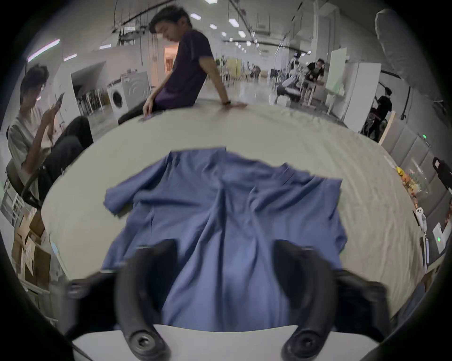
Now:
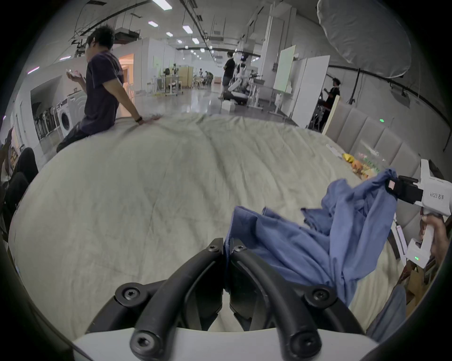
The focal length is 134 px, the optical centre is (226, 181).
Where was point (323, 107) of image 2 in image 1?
[373, 115]
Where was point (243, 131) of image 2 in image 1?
[328, 132]
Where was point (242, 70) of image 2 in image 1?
[296, 67]
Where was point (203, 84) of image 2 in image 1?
[251, 77]
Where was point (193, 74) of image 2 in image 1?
[241, 66]
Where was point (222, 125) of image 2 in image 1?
[310, 123]
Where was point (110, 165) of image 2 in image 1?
[228, 140]
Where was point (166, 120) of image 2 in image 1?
[257, 109]
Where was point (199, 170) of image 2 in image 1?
[320, 161]
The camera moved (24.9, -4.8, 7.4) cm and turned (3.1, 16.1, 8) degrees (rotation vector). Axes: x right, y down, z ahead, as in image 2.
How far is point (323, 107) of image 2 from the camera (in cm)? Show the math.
Match in image 1: (373, 115)
Lens distortion: too large to triangulate
Depth by eye ≈ 262.4 cm
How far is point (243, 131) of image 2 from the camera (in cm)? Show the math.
Match in image 1: (328, 132)
Lens distortion: too large to triangulate
Depth by eye ≈ 60.3 cm
